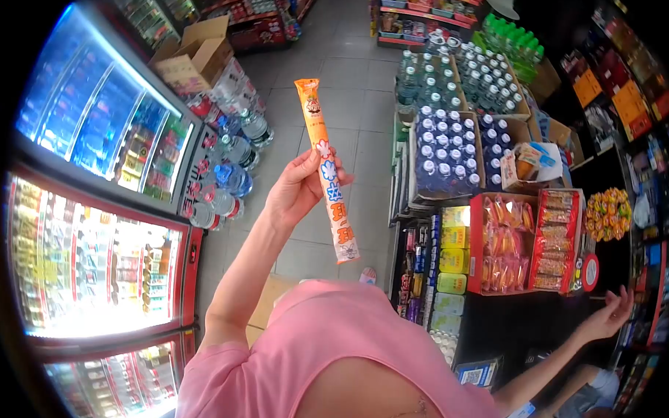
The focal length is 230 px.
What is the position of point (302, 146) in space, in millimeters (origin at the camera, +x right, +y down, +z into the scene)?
(-219, -420, 1476)

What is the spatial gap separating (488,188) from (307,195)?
0.615m

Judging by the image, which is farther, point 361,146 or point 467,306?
point 361,146

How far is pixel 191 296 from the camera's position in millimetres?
1233

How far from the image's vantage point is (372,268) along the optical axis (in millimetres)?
1256

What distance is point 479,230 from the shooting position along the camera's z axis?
43.3 cm

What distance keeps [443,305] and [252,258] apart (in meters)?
0.541

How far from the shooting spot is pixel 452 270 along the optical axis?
0.558 metres

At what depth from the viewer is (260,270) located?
31.2cm

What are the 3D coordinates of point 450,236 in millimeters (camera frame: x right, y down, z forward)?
(335, 79, 590)

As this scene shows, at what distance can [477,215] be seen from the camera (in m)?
0.449

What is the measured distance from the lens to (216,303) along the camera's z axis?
0.299m

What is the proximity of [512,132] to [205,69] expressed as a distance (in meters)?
1.436

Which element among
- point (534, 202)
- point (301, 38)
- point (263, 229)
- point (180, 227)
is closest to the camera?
point (263, 229)

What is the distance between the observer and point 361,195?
137.7 cm

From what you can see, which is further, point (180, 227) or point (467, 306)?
point (180, 227)

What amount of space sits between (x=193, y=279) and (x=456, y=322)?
60.05 inches

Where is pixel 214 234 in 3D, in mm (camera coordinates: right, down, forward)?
(-849, 179, 1421)

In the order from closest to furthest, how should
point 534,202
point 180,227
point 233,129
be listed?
point 534,202, point 180,227, point 233,129

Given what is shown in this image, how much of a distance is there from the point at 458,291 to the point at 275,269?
1.097m

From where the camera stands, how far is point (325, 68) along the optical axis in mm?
1745

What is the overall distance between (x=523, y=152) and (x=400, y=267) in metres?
0.725

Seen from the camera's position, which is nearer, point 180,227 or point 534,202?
point 534,202
